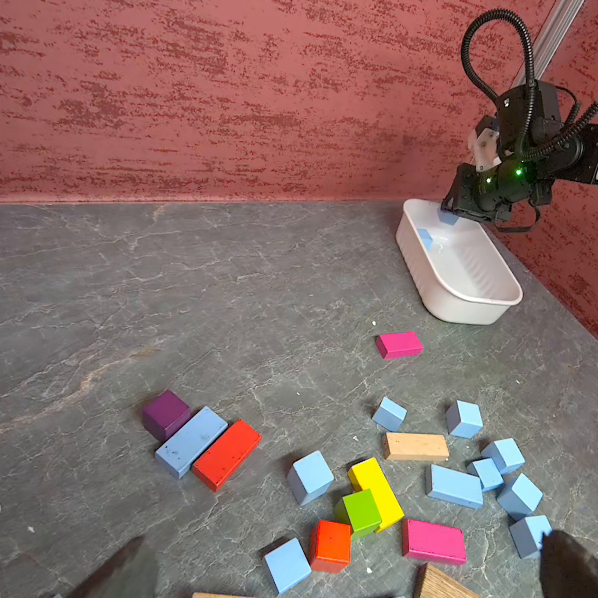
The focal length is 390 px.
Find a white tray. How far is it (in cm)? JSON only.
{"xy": [486, 282], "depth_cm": 69.5}
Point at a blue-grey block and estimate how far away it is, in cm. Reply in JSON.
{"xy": [451, 485], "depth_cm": 41.9}
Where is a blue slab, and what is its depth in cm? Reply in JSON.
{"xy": [200, 431], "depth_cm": 36.6}
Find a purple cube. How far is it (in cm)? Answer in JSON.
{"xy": [169, 412], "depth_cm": 35.4}
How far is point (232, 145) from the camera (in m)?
0.59
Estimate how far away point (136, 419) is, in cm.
36.9
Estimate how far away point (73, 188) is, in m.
0.53
